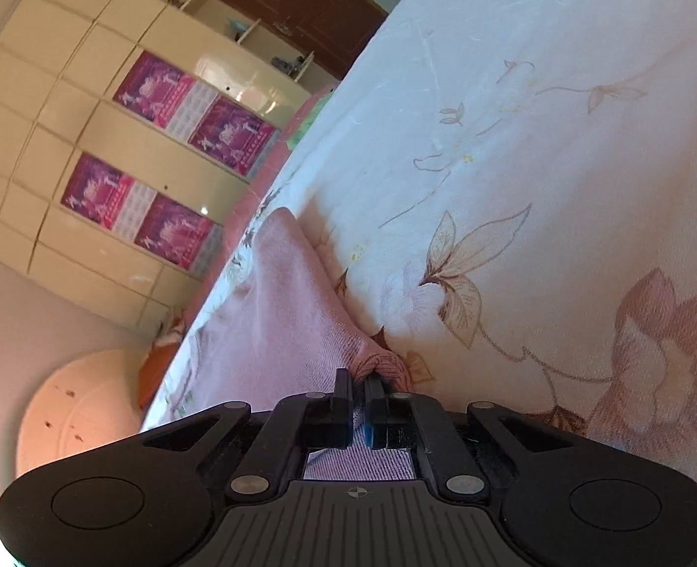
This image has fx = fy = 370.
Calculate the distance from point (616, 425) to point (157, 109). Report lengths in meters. 2.507 meters
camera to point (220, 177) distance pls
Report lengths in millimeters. 2248 millimeters
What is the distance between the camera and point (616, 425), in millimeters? 83 millimeters
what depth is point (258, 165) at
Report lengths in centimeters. 231.6 centimeters
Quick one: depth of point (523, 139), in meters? 0.160 meters
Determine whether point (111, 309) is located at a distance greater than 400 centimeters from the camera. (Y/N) N
